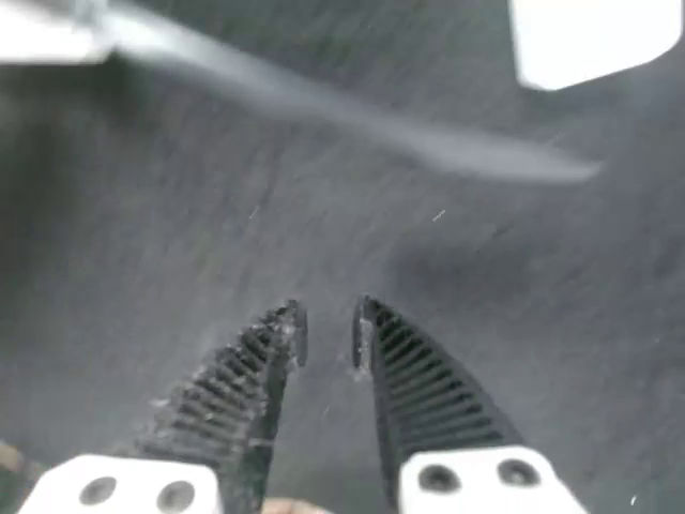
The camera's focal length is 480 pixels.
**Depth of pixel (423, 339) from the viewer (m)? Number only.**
0.111

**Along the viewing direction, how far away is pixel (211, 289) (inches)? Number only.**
6.6

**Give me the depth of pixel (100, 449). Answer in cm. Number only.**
19.8

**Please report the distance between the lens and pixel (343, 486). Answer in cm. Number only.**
20.7

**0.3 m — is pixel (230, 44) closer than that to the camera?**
yes

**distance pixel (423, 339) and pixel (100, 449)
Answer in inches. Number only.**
6.2

